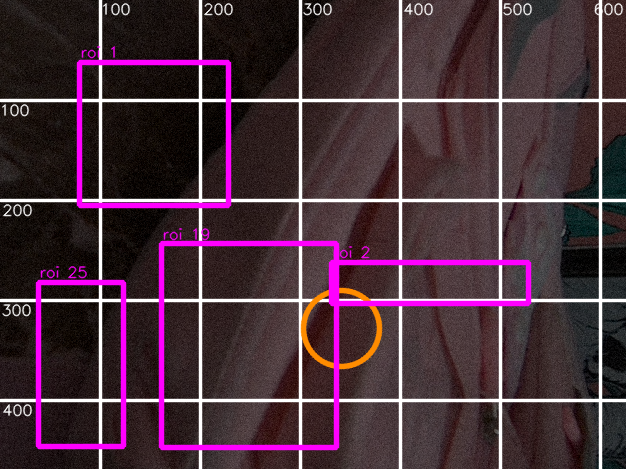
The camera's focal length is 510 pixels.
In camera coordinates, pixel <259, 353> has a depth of 0.091 m.
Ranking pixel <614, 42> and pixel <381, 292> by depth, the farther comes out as pixel <614, 42>.
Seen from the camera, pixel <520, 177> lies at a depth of 0.272 m.
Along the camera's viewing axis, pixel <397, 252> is 0.135 m out.
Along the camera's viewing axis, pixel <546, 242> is 0.315 m out.
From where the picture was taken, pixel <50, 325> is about 0.097 m away.
